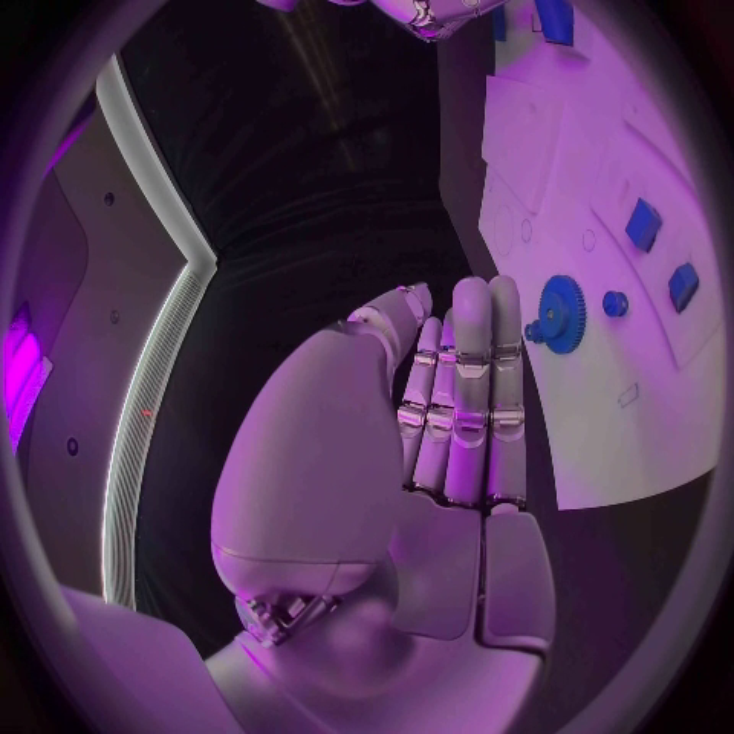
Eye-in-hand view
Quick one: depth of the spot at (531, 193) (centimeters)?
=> It's about 14.7 centimeters away.
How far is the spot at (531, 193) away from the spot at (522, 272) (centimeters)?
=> About 8.6 centimeters, straight-line.
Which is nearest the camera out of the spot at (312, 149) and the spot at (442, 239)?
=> The spot at (442, 239) sits closer.
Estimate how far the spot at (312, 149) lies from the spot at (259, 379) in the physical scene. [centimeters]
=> That's roughly 108.1 centimeters.
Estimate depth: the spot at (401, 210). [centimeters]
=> Close to 89.8 centimeters.
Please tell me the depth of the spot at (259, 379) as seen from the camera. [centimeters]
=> Its depth is about 80.0 centimeters.
